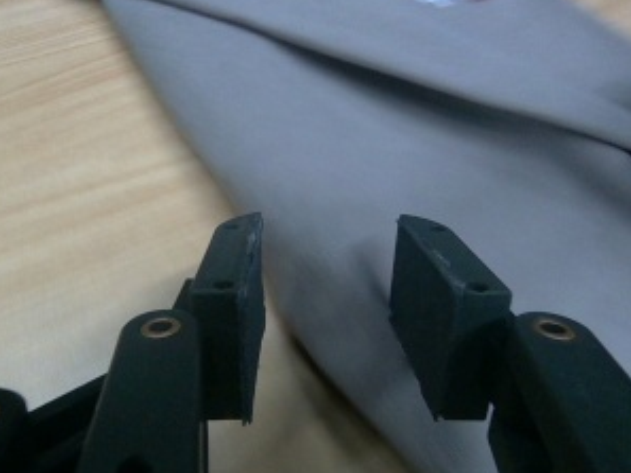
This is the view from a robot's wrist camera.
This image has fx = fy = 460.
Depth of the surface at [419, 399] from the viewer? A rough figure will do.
I'd say 10 centimeters.
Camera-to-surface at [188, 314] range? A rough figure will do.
Around 7 centimeters.
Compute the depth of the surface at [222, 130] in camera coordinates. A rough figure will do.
Looks like 15 centimeters.
